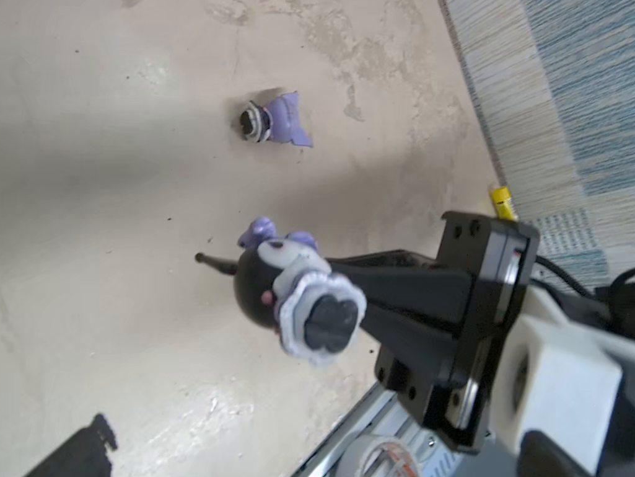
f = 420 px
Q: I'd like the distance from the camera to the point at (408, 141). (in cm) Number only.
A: 53.7
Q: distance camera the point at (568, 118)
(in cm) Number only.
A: 65.1
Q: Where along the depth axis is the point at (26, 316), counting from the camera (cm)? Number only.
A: 23.9
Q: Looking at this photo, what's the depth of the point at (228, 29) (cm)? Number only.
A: 36.9
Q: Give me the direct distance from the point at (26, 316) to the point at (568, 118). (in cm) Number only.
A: 73.0
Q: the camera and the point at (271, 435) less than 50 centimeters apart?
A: Yep.
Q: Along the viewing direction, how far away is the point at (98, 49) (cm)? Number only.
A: 28.8
